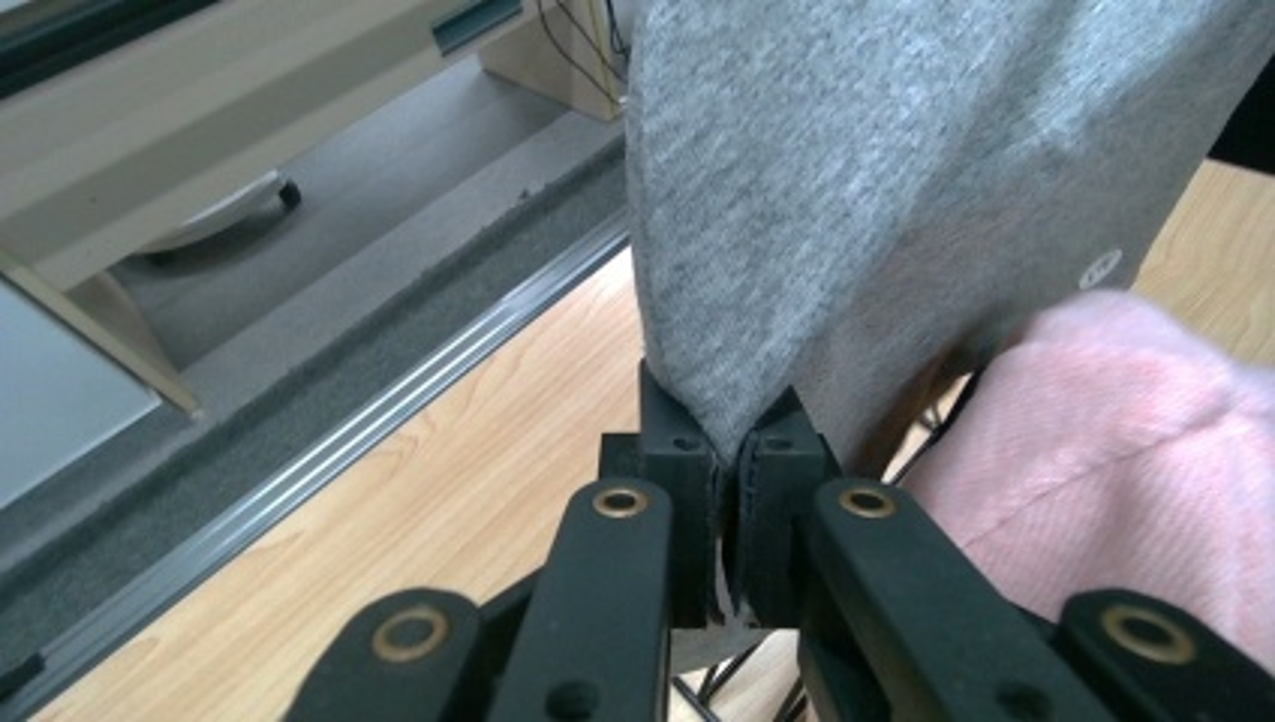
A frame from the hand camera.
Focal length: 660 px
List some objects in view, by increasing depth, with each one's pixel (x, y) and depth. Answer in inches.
1. pink cloth: [1111, 443]; 4.8 in
2. beige desk: [470, 494]; 14.7 in
3. beige desk: [106, 157]; 38.9 in

